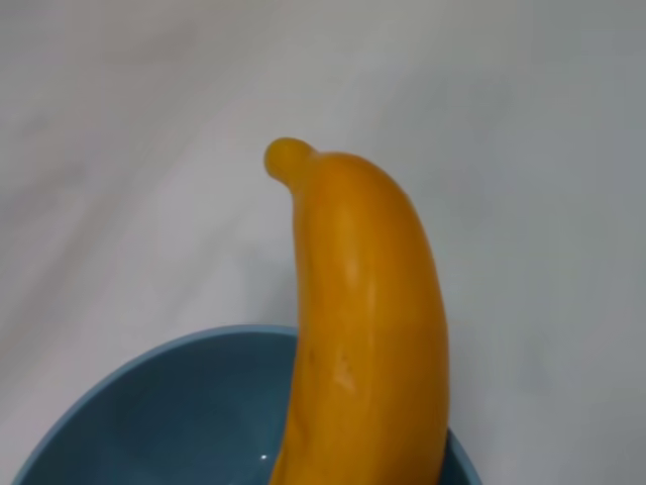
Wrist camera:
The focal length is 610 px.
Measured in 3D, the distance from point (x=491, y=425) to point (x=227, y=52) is 31.0 cm.
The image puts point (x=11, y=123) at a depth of 45.2 cm.
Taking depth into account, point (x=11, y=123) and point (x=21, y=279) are 14.1 cm apart.
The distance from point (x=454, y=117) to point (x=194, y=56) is 20.0 cm.
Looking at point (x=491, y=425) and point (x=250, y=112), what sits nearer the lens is point (x=491, y=425).
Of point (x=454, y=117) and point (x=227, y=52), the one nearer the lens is point (x=454, y=117).
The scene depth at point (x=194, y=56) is 44.7 cm.
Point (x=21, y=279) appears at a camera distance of 37.6 cm.
